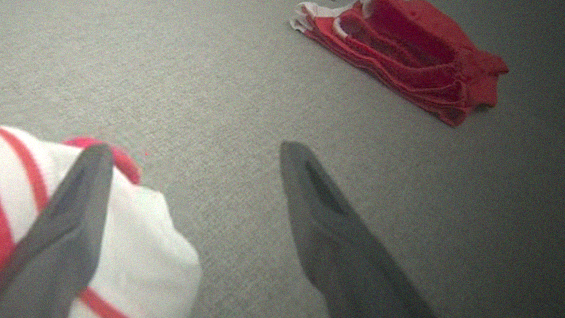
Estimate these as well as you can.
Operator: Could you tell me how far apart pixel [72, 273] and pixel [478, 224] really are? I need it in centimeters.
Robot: About 25.6 centimetres.
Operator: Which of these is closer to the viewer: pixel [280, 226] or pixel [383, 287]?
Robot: Pixel [383, 287].
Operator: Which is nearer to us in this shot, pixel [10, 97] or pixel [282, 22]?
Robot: Pixel [10, 97].
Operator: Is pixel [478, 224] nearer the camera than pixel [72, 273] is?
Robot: No.
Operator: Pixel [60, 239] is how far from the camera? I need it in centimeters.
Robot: About 7.3 centimetres.
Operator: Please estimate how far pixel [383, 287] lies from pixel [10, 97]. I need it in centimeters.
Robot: About 19.9 centimetres.
